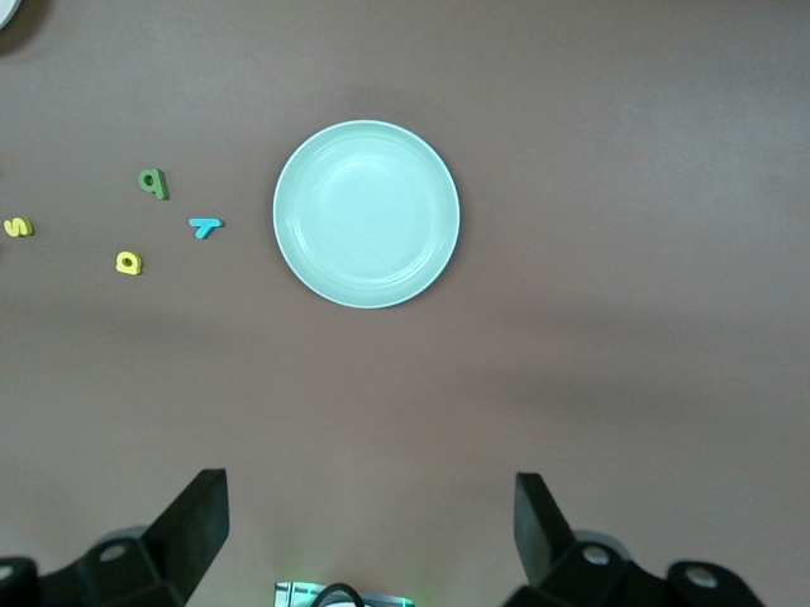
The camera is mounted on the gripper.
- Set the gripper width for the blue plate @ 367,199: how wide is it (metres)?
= 0.198
